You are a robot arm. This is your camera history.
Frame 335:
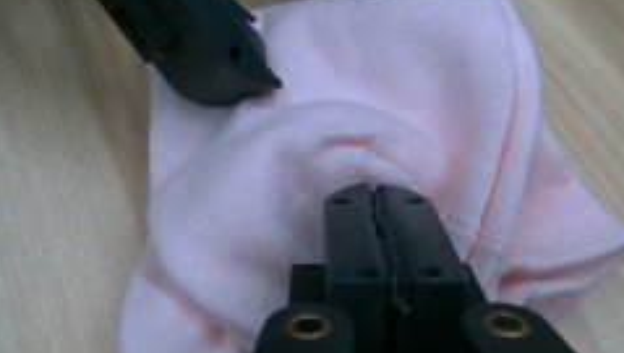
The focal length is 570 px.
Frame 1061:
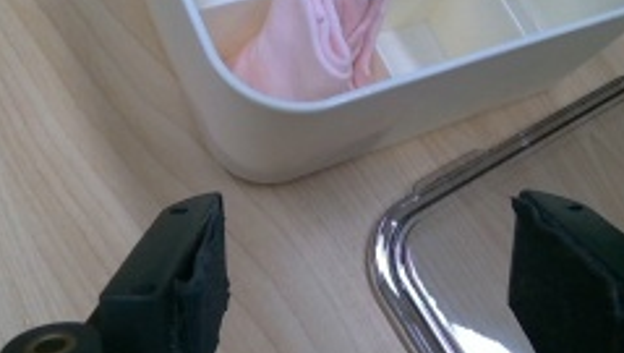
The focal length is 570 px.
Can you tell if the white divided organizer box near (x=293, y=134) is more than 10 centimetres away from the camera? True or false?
True.

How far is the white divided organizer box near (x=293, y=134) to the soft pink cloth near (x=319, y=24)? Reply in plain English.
The real-world distance between the white divided organizer box near (x=293, y=134) and the soft pink cloth near (x=319, y=24) is approximately 3.8 centimetres.

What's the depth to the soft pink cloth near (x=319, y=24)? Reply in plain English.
The soft pink cloth near (x=319, y=24) appears at a camera distance of 18.6 centimetres.

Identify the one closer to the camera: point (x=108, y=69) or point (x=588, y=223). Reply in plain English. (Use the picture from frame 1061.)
Comparing how far point (x=108, y=69) and point (x=588, y=223) are from the camera, the nearer is point (x=588, y=223).

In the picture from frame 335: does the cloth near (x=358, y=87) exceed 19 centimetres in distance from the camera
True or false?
False.

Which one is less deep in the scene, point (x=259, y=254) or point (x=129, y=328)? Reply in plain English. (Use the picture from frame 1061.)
Of the two, point (x=259, y=254) and point (x=129, y=328), the one nearest the camera is point (x=129, y=328).

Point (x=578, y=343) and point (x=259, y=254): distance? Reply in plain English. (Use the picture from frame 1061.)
The 3D distance between point (x=578, y=343) and point (x=259, y=254) comes to 15.3 centimetres.

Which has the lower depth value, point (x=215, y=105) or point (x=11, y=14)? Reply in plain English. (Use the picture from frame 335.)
Of point (x=11, y=14) and point (x=215, y=105), the one nearer the lens is point (x=215, y=105).

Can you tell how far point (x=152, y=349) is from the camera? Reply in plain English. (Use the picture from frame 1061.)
The picture puts point (x=152, y=349) at a depth of 6.9 centimetres.

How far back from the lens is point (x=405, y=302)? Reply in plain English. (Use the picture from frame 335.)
The camera sees point (x=405, y=302) at a depth of 6.6 centimetres.

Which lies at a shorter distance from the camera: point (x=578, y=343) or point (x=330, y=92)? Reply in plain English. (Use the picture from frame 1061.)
Of point (x=330, y=92) and point (x=578, y=343), the one nearer the lens is point (x=578, y=343).

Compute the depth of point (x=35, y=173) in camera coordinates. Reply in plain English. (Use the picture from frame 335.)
The camera sees point (x=35, y=173) at a depth of 12.3 centimetres.

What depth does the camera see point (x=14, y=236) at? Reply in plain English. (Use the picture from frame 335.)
From the lens, point (x=14, y=236) is about 11.6 centimetres away.

